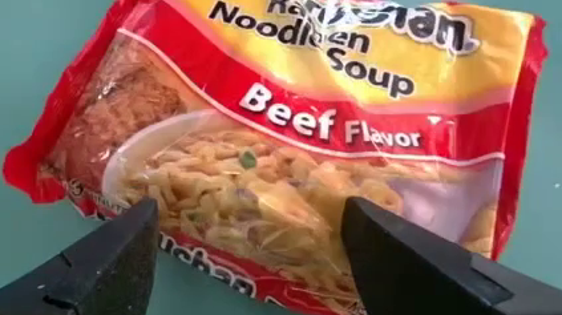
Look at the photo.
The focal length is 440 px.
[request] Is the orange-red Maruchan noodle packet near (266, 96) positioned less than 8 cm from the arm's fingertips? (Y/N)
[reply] Y
